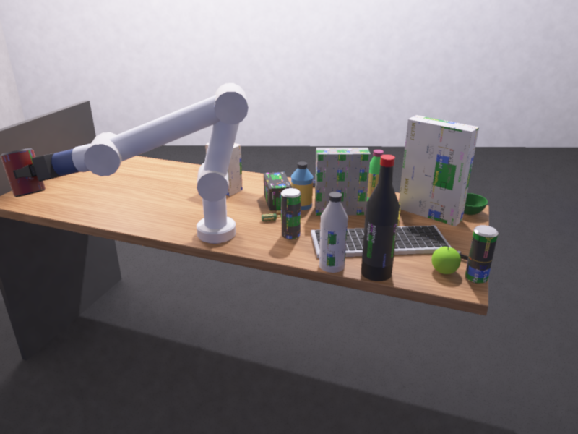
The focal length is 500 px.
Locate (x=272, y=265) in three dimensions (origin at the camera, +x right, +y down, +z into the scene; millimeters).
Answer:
(-41, 124, 1266)

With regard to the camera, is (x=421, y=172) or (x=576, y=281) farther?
(x=576, y=281)

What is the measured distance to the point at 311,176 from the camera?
150.2 cm

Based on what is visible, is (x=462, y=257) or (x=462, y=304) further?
(x=462, y=257)

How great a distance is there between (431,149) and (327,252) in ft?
1.505

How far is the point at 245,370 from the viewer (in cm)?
179.3

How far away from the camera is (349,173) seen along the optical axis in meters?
1.439

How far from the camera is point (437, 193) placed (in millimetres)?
1437

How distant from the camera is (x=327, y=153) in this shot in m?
1.413

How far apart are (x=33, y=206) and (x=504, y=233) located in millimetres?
2294

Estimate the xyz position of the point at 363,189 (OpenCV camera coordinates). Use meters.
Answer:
(0.220, -0.082, 1.462)

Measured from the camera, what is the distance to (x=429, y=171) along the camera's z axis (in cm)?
142.7

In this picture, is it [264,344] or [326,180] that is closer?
[326,180]

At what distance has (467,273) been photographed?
1.186 metres

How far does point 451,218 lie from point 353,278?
41.7 cm

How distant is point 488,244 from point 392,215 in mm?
230

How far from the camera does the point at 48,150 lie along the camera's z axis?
5.822ft
